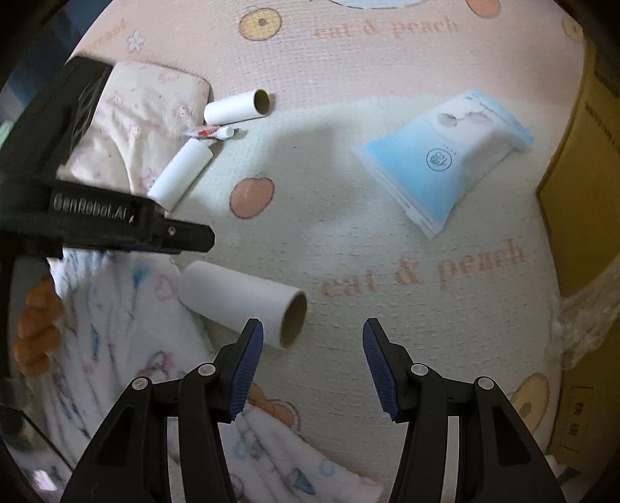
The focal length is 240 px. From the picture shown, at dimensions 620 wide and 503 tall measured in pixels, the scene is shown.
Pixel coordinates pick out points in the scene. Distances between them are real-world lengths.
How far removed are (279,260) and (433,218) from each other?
0.431 feet

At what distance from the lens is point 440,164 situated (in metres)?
0.157

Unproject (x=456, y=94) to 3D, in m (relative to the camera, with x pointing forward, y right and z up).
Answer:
(0.214, 0.194, 0.224)

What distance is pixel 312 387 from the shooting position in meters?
0.156

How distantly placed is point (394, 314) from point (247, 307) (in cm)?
10.3

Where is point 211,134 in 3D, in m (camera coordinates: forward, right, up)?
(0.278, -0.139, 0.178)

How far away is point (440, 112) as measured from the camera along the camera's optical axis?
165 mm

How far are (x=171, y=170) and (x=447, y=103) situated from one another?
0.335m

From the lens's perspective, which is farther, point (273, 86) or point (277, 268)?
point (273, 86)

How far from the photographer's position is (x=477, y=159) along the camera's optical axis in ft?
0.492

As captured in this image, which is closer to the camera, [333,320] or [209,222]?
[333,320]

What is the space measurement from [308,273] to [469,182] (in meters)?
0.161

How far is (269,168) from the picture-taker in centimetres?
25.0

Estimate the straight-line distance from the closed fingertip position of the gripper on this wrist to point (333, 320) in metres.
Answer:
0.045

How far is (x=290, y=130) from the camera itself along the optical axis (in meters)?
0.265

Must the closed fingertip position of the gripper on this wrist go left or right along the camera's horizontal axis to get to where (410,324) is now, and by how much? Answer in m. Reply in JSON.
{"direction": "right", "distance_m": 0.068}

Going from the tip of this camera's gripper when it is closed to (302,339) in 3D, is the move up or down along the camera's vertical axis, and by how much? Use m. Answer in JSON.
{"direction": "down", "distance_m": 0.022}

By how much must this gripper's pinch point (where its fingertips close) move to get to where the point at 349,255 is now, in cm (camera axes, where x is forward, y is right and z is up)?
(5.7, 2.9, 4.1)

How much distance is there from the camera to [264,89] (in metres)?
0.286

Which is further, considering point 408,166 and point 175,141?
point 175,141

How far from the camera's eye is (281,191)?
23.2 centimetres

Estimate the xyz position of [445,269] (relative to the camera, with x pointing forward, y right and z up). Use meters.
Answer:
(0.158, 0.100, -0.006)

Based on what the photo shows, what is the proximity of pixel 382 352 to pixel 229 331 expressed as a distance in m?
0.144

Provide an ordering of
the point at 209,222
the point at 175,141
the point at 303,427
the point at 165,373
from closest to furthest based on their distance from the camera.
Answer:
1. the point at 165,373
2. the point at 303,427
3. the point at 209,222
4. the point at 175,141

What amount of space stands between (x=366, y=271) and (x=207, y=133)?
0.930 feet

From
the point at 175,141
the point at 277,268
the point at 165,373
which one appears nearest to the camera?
the point at 165,373

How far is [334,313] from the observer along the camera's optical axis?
173 millimetres
